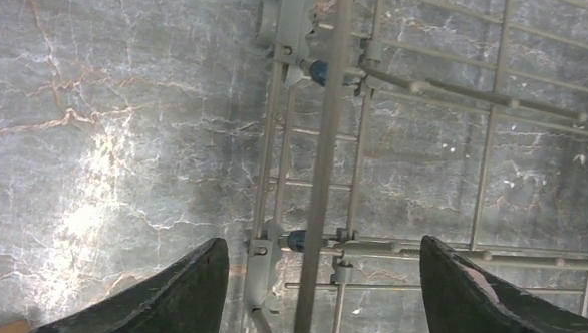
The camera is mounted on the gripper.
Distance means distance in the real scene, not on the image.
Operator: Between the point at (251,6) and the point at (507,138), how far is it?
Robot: It comes to 8 in.
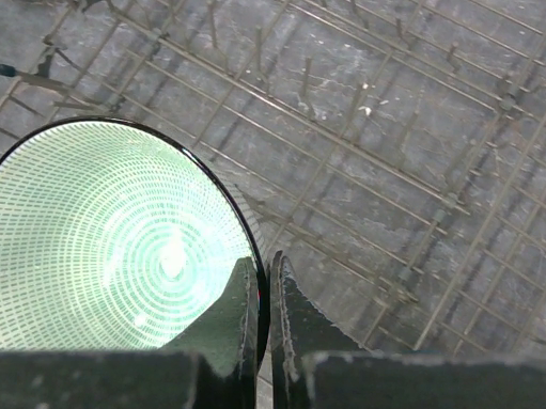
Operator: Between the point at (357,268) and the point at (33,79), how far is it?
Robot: It comes to 13 in.
